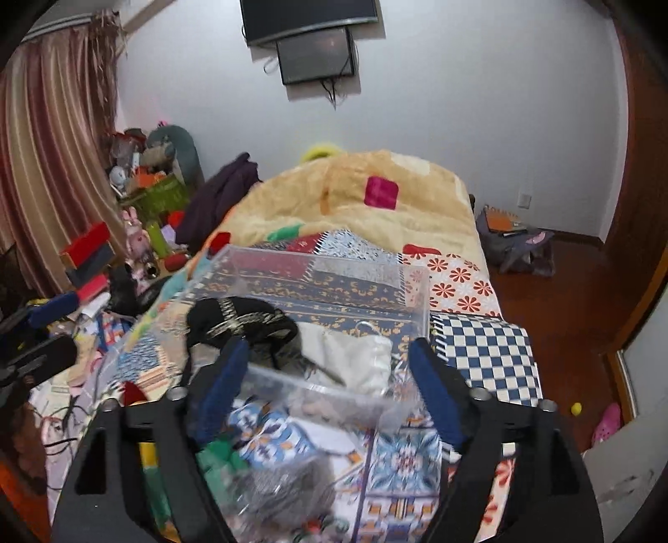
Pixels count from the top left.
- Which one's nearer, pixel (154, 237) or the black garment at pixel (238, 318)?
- Looks like the black garment at pixel (238, 318).
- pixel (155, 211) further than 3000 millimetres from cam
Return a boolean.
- False
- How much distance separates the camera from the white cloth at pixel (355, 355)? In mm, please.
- The depth is 219 millimetres.
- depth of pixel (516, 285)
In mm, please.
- That's 1048 millimetres.
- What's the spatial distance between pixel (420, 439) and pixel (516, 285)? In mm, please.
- Close to 1230 millimetres.
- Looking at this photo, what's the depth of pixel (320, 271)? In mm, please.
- Maybe 311 millimetres.
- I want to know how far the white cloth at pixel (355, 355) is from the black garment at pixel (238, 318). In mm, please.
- Looks like 105 millimetres.
